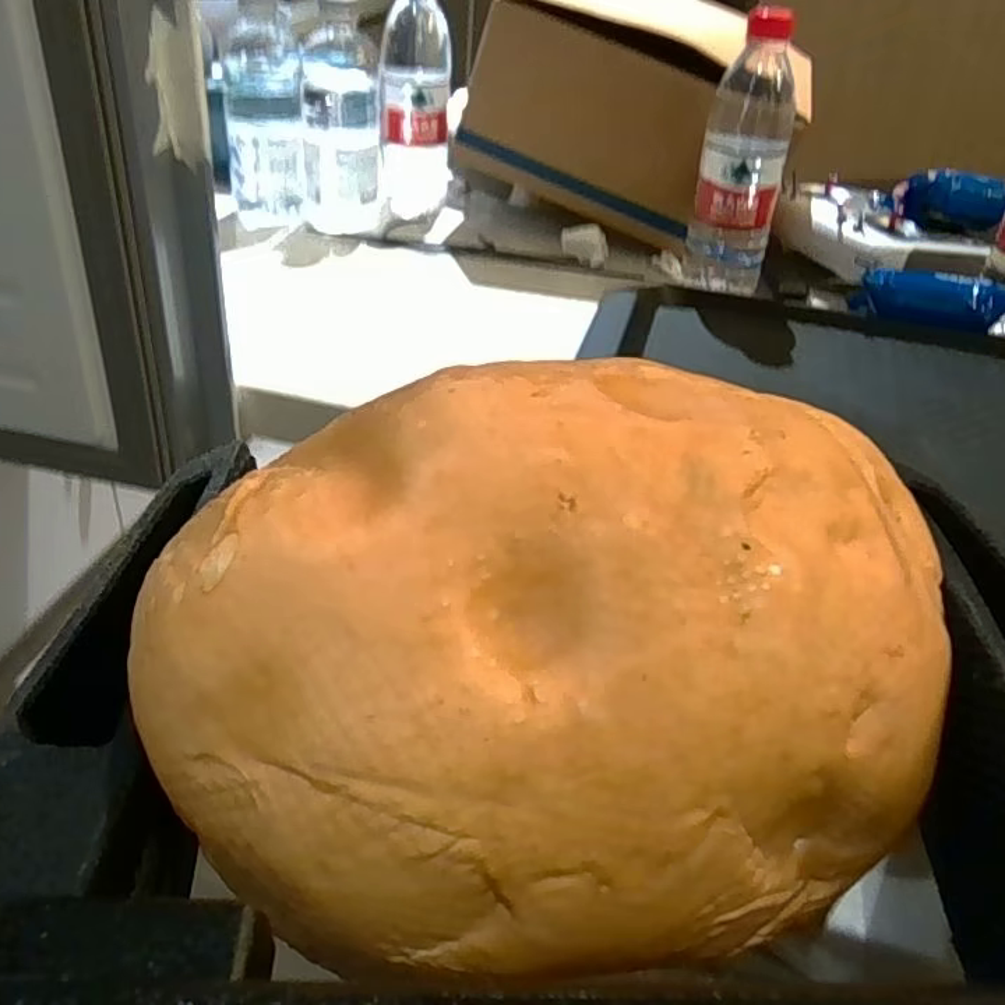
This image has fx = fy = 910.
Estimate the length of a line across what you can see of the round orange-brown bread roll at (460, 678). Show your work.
Actual size ≈ 7.2 cm
Endpoints: (134, 717), (945, 622)
Size in the image = √((945 - 134)² + (717 - 622)²) = 817 px
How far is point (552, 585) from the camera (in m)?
0.071
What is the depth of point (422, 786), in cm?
6.6
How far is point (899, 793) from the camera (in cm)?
7.7
